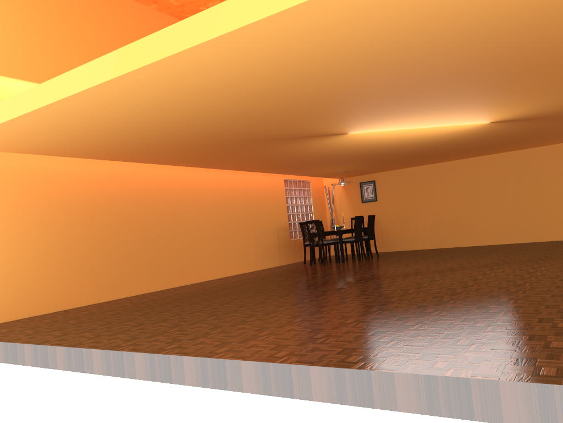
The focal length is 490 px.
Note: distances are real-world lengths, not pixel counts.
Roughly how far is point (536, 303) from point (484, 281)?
1309 mm

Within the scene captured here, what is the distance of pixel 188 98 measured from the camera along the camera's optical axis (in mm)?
3679

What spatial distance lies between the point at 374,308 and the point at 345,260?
5379 mm

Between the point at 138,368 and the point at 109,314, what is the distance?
2044mm

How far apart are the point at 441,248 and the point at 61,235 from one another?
23.1 feet

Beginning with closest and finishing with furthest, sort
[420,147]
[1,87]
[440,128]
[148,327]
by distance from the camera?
[148,327]
[1,87]
[440,128]
[420,147]

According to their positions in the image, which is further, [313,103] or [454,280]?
[454,280]

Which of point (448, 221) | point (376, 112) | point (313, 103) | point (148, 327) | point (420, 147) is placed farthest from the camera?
point (448, 221)

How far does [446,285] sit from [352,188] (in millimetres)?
6458

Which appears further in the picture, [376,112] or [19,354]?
[376,112]

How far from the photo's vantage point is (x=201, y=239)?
7.70 metres

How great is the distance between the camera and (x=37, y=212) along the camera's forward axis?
5.52 m

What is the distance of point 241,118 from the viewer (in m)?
4.46

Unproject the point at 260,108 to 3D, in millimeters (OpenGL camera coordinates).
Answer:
(-176, 880, -4162)

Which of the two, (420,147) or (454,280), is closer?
(454,280)

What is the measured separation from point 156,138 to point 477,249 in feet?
19.9

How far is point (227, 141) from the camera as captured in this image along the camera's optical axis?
18.0ft

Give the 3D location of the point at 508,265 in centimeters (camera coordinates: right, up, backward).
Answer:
(262, -62, -562)

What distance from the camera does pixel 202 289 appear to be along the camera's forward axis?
6.38 m

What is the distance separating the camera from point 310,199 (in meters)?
10.8

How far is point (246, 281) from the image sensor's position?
6.99m

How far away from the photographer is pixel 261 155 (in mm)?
6678

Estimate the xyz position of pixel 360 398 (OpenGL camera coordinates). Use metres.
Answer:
(0.35, -0.84, -2.18)
